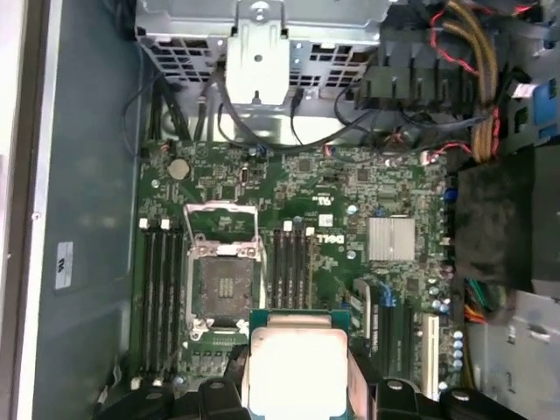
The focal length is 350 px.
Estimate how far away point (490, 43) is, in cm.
25.4
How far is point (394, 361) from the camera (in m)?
0.33
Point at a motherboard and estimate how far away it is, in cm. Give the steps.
Position in the image: (243, 229)
Opposite edges: (135, 263), (451, 274)
Size in the image = √((451 − 135)² + (274 − 263)²) = 316 px
Physical size ≈ 30.7 cm
Depth = focal length × physical size ÷ size in the image = 350 × 30.7 ÷ 316 = 34.0 cm
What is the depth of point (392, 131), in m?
0.34
